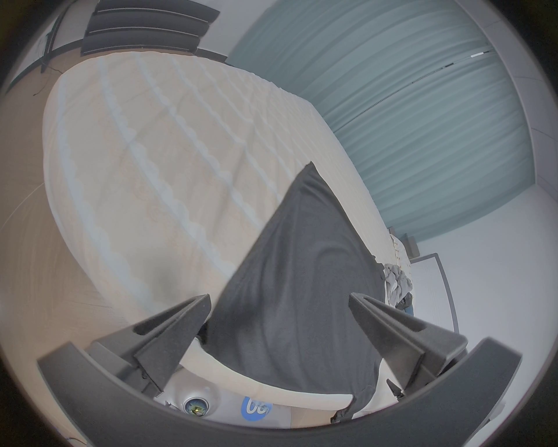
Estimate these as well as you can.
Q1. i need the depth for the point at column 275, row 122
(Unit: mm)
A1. 371 mm

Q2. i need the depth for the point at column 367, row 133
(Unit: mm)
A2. 1178 mm

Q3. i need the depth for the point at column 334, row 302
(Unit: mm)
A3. 261 mm

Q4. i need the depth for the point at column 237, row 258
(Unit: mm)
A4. 168 mm

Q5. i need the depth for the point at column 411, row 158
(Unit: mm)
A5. 1099 mm

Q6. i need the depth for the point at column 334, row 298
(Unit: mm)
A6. 263 mm

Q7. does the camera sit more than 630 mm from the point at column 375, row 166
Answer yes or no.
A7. yes

